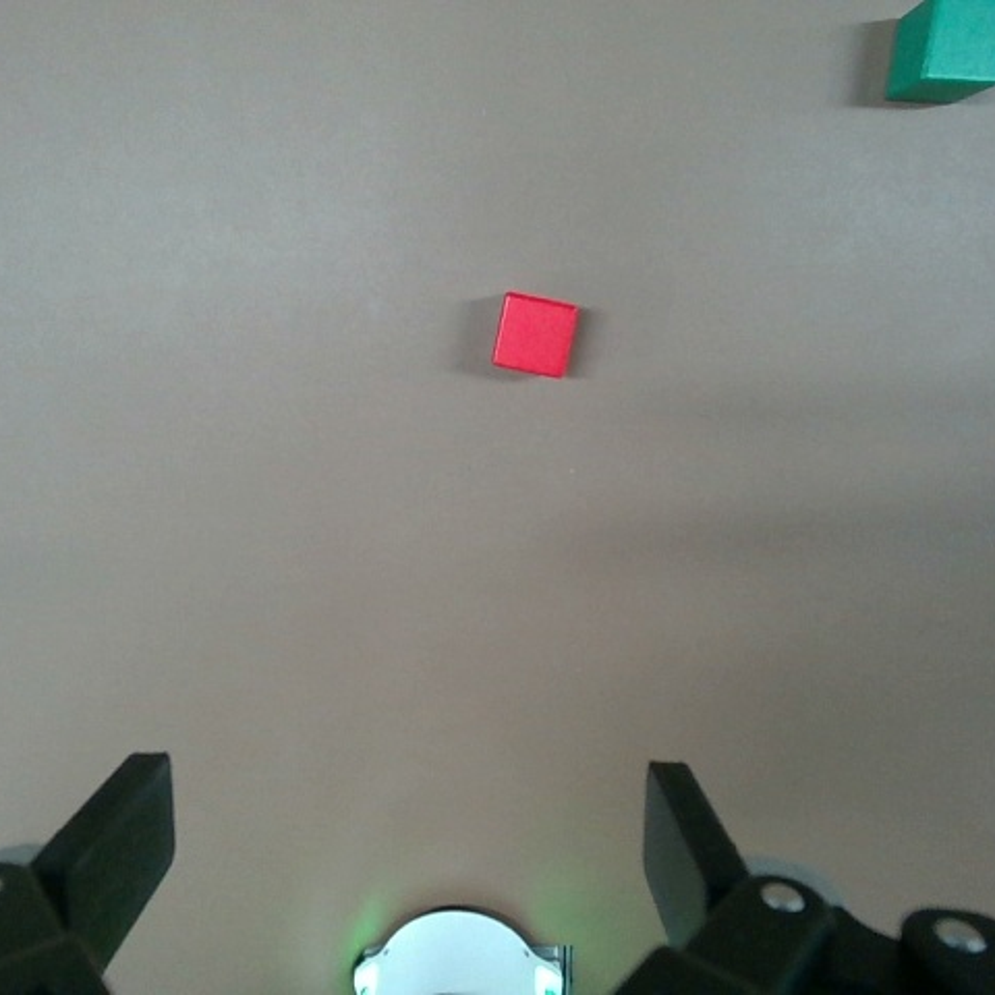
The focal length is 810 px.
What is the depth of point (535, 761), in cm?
68.1
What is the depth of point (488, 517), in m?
0.631
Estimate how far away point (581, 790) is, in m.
0.685
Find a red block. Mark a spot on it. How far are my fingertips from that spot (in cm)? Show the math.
Where the fingertips would meet: pixel (409, 810), depth ~ 16.4 cm
Red block: pixel (533, 340), depth ~ 55.0 cm
Forward = object depth - fingertip depth = 55.0 - 16.4 = 38.6 cm
Right of the fingertips ~ 6.1 cm
Down from the fingertips ~ -17.5 cm
Total distance = sqrt(forward**2 + right**2 + down**2) = sqrt(38.6**2 + 6.1**2 + (-17.5)**2) = 42.8 cm
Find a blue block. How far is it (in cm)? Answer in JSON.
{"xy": [948, 52], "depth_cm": 49.3}
